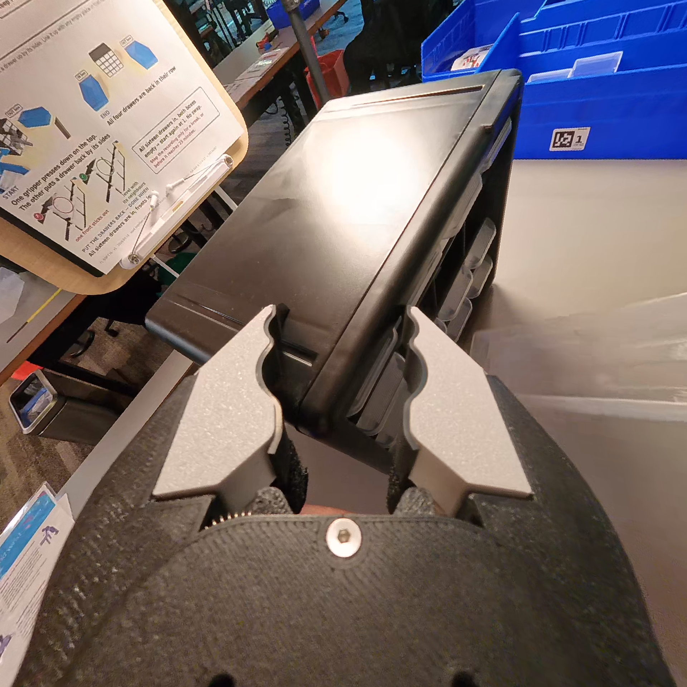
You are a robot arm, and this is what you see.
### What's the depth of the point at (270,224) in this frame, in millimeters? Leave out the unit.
194

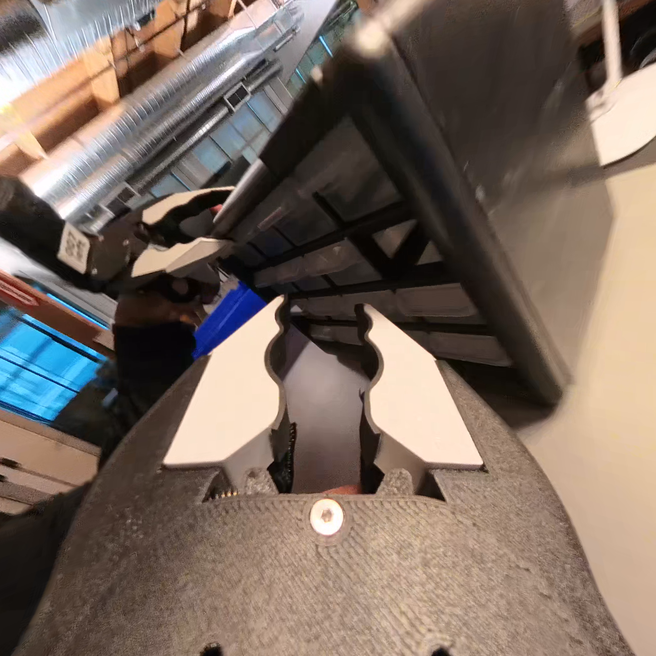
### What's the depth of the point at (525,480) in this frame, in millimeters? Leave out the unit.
61

